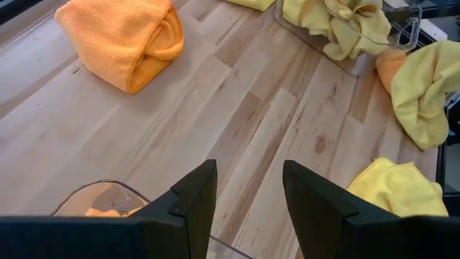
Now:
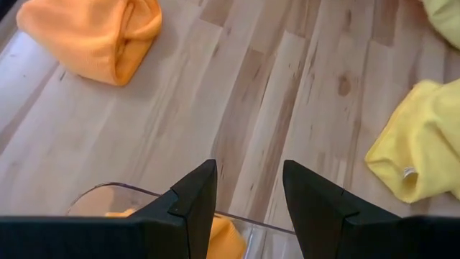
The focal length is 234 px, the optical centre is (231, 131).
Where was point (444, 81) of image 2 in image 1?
[397, 162]
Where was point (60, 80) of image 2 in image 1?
[73, 73]
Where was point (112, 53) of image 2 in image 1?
[133, 64]
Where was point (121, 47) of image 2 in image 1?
[140, 60]
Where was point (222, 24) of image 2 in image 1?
[231, 66]
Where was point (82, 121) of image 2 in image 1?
[83, 116]
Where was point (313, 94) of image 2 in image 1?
[294, 146]
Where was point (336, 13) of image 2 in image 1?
[325, 84]
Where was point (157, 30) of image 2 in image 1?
[175, 55]
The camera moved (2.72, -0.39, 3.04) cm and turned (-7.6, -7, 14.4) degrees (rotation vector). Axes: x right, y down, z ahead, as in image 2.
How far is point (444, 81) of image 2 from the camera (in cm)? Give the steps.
Same point in image 1: (397, 162)
Lens distortion: small
Without the rotation = (397, 162) rotated by (7.6, 7, -14.4) degrees = (444, 82)
Shift in y = 82 − 81 = 1 px, too small to triangulate
Depth by eye ≈ 36.6 cm
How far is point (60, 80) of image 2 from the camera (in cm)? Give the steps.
Same point in image 1: (73, 73)
Lens distortion: small
Without the rotation = (73, 73) rotated by (7.6, 7, -14.4) degrees = (95, 81)
Shift in x = 95 − 60 = 35 px
Pixels from centre = 95 − 231 = -136 px
Depth = (focal length × move right − pixels from centre × move ahead) / shift = (234 × 2.72 − (-136) × 3.04) / 35 = (636.48 − (-413.44)) / 35 = 1049.92 / 35 = 30.0 cm
